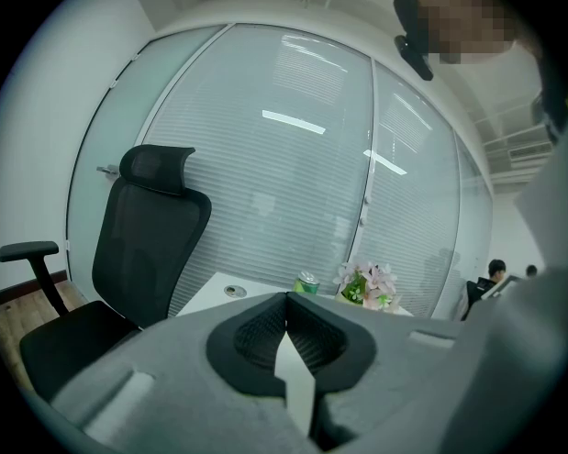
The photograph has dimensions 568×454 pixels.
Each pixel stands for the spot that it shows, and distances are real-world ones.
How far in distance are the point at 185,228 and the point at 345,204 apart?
1.921 feet

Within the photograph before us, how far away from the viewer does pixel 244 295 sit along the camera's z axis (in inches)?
14.20

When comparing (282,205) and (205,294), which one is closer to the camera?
(205,294)

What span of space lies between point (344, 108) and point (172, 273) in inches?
37.64

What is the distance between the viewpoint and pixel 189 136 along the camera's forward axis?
0.460 metres

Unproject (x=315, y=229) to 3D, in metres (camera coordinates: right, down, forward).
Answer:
(0.125, 0.011, 0.544)

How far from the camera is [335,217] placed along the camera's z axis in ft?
1.801

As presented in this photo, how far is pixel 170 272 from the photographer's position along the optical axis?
32.0 cm

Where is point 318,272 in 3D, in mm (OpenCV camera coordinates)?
(147, 195, 558)

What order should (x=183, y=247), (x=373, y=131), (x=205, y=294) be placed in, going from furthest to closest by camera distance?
(x=373, y=131), (x=183, y=247), (x=205, y=294)

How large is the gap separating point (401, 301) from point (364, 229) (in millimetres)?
576

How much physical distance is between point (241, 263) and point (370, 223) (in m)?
0.579

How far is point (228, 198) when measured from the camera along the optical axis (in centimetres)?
50.2

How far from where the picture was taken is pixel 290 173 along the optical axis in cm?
51.9

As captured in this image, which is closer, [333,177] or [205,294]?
[205,294]

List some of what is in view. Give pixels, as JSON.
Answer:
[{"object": "black office chair", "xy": [145, 235]}]

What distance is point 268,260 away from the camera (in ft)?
1.748

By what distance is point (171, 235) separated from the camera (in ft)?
1.122
